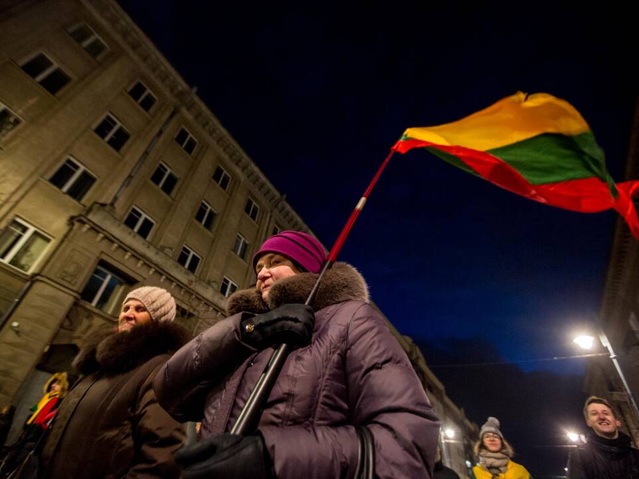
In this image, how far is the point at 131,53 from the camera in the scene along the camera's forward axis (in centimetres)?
1491

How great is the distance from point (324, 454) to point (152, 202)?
610 inches

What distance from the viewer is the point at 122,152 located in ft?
43.9

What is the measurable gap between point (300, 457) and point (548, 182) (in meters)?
5.75

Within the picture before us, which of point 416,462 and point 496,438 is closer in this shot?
point 416,462

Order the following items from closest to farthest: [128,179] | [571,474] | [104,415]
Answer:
[104,415]
[571,474]
[128,179]

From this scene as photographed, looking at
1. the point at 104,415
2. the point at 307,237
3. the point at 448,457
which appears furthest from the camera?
the point at 448,457

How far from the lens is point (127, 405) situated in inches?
85.8

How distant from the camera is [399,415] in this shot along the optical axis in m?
1.15

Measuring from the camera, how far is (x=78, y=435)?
2.10 meters

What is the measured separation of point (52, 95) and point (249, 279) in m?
12.6

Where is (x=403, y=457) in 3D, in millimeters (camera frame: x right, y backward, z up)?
(277, -1040, -729)

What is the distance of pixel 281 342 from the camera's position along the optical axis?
4.63ft

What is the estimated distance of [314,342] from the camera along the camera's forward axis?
1531 mm

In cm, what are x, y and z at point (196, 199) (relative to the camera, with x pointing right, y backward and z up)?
(-683, -1650, 217)

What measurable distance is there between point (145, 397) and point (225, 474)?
1.65 m

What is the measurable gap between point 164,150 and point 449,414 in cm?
4837

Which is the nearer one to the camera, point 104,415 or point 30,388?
point 104,415

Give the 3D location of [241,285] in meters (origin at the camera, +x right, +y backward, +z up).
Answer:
(-4.67, -17.99, -2.71)

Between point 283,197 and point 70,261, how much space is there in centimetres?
1521

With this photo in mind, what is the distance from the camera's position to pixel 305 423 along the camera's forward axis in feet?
4.07

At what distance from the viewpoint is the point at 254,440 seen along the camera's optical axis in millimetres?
1017
